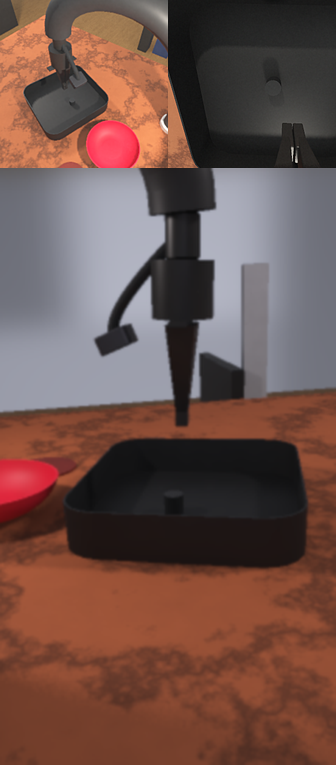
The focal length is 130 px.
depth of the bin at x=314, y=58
18.4 centimeters.

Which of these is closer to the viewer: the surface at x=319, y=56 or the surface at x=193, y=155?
The surface at x=319, y=56.

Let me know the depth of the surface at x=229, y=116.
24.5 centimeters.

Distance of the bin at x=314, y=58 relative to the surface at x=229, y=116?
17.9 centimeters.

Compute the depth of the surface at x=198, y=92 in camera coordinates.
23.3 centimeters.

